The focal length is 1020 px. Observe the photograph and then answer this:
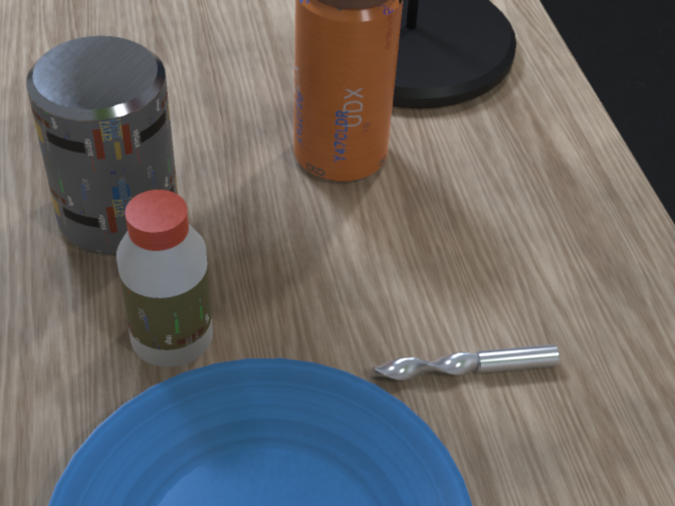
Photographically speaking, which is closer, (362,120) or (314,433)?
(314,433)

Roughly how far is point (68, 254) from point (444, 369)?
0.23m

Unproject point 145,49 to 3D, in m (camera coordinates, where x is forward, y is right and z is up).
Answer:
(0.570, -0.107, 0.113)

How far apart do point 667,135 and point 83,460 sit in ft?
5.77

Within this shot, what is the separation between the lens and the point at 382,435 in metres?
0.51

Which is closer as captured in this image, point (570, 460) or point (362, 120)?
point (570, 460)

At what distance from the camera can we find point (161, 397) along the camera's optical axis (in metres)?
0.52

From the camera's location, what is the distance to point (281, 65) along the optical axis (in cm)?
74.8

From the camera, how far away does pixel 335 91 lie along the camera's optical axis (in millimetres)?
605

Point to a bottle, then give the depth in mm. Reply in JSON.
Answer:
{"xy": [165, 280], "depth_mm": 507}

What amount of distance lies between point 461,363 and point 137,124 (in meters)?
0.22

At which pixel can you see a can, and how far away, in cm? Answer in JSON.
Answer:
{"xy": [100, 134], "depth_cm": 54.0}

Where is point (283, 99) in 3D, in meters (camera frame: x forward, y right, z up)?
(0.720, -0.038, 0.108)

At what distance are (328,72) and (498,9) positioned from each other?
9.40 inches

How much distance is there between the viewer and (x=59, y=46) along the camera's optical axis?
1.865 ft

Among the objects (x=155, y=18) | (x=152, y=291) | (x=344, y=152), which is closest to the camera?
(x=152, y=291)

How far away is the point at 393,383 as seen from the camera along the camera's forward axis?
555 mm

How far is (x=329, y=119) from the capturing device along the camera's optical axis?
0.62 m

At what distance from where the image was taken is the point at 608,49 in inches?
87.43
